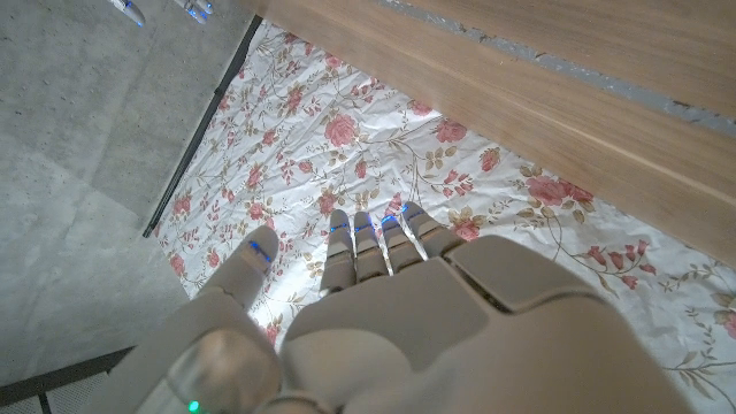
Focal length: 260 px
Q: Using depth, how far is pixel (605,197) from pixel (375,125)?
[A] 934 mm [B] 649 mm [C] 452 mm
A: [C] 452 mm
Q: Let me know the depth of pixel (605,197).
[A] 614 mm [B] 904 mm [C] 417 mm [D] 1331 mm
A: [C] 417 mm
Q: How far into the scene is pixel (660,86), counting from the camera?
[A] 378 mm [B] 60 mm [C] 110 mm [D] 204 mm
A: [D] 204 mm
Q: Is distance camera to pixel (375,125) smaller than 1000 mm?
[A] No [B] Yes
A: [B] Yes
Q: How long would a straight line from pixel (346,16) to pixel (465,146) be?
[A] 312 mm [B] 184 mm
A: [A] 312 mm
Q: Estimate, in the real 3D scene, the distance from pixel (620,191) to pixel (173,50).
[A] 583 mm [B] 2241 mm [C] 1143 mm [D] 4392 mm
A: [C] 1143 mm
